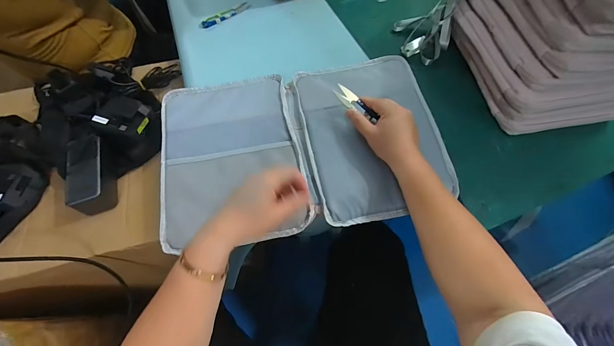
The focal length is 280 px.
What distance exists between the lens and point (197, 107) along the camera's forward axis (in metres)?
0.484

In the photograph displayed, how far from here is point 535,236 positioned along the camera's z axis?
44.03 inches

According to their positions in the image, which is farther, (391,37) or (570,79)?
(391,37)

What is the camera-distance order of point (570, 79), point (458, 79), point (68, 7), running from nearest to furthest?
point (570, 79) < point (458, 79) < point (68, 7)

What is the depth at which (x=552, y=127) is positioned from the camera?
1.538 ft

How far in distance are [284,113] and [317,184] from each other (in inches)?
5.58

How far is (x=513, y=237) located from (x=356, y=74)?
1103 mm

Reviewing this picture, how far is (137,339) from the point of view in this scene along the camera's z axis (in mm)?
293

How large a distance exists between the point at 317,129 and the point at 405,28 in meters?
0.317

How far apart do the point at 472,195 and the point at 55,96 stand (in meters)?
0.779

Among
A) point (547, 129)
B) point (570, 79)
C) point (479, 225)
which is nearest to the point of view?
point (479, 225)

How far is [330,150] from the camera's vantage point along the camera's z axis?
45.5cm

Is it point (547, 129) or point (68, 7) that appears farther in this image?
point (68, 7)

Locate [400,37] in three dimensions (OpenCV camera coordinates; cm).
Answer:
(19.9, -28.6, 59.7)

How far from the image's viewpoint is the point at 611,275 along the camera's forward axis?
0.814 m

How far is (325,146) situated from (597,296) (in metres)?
0.891

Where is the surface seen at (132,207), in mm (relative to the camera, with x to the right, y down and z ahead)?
(-295, 58, 476)

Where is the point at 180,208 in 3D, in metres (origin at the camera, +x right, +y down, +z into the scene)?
(-0.191, 0.054, 0.426)

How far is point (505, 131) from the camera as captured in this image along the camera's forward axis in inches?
18.89

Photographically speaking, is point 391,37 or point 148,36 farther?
point 148,36

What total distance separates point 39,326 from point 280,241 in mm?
713

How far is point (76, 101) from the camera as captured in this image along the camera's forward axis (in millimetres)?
533

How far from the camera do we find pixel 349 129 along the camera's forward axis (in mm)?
468
